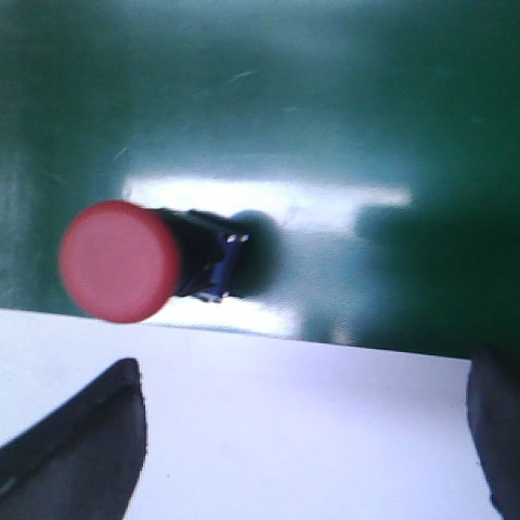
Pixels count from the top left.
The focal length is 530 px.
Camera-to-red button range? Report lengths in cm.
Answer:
12.4 cm
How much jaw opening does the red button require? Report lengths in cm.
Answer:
2.9 cm
